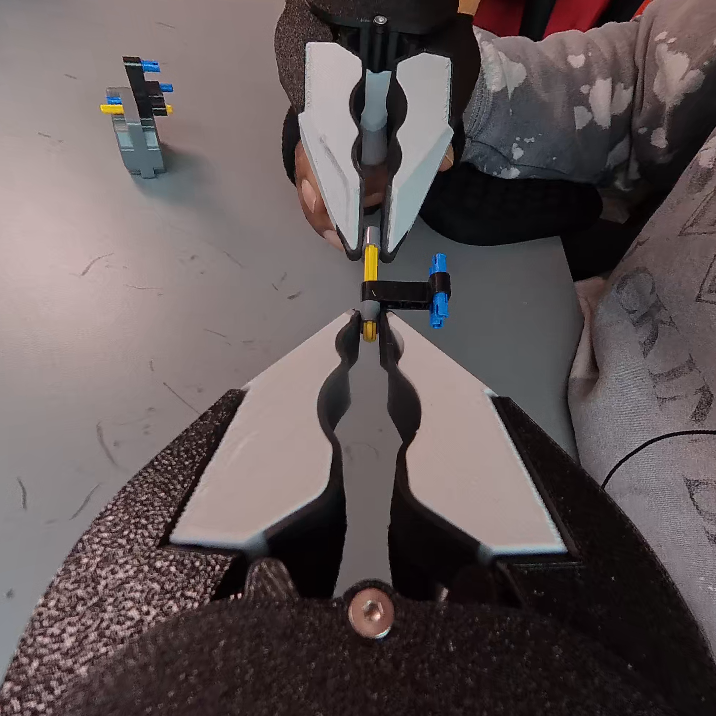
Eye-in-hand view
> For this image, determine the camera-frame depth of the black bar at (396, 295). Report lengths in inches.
5.6 inches
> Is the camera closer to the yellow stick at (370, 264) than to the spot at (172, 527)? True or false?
false
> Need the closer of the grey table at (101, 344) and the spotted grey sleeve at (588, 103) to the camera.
the grey table
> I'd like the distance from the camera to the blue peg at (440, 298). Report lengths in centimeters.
13.8 centimeters
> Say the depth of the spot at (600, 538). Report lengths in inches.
2.5 inches
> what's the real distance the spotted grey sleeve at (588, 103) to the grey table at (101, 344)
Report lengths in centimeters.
36.2 centimeters
